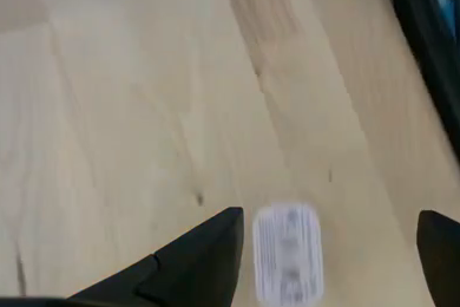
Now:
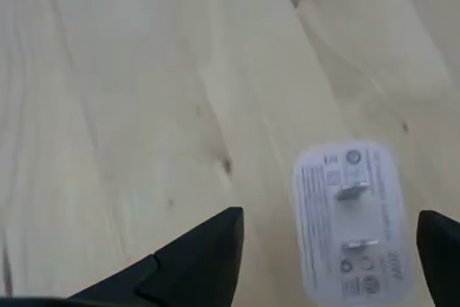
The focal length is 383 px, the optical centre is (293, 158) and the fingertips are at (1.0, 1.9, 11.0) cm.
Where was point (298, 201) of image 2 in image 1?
[255, 240]
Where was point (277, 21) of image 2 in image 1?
[242, 87]
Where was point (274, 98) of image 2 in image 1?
[237, 149]
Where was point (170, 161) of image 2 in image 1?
[155, 192]
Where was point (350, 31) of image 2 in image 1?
[298, 100]
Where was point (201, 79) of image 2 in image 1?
[181, 128]
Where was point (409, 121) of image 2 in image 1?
[334, 170]
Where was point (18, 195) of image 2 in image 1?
[28, 211]
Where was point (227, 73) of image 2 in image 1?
[201, 125]
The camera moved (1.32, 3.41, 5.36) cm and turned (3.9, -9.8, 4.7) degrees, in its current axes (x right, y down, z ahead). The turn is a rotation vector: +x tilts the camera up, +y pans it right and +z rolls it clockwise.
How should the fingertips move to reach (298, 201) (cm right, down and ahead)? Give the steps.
Same point in image 1: (255, 240)
Lens distortion: small
With the camera's turn undone = (255, 240) rotated by (-3.9, 9.8, -4.7) degrees = (329, 268)
Disparity in y = 268 - 201 = 67 px
Pixels from centre = 268 - 158 = 110 px
Depth = (focal length · move down - pixels from centre · move ahead) / disparity = (383 · 3.41 - 110 · 5.36) / 67 = (1306.03 - 589.6) / 67 = 716.43 / 67 = 10.7 cm
Right of the camera = (x - centre x) · depth / focal length = (298 - 293) · 10.7 / 383 = 0.1 cm
Down from the camera = (y - centre y) · depth / focal length = (201 - 158) · 10.7 / 383 = 1.2 cm
Offset = (right, down, depth) - fingertips = (0.1, 1.2, 10.7) - (1.0, 1.9, 11.0) = (-0.9, -0.7, -0.3) cm
Between the fingers? yes
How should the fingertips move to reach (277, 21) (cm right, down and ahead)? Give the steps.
Same point in image 1: (242, 87)
Lens distortion: small
With the camera's turn undone = (242, 87) rotated by (-3.9, 9.8, -4.7) degrees = (303, 116)
Disparity in y = 116 - 21 = 95 px
Pixels from centre = 116 - 158 = -42 px
Depth = (focal length · move down - pixels from centre · move ahead) / disparity = (383 · 3.41 - (-42) · 5.36) / 95 = (1306.03 - (-225.12)) / 95 = 1531.15 / 95 = 16.1 cm
Right of the camera = (x - centre x) · depth / focal length = (277 - 293) · 16.1 / 383 = -0.7 cm
Down from the camera = (y - centre y) · depth / focal length = (21 - 158) · 16.1 / 383 = -5.8 cm
Offset = (right, down, depth) - fingertips = (-0.7, -5.8, 16.1) - (1.0, 1.9, 11.0) = (-1.7, -7.7, 5.1) cm
Between the fingers? no
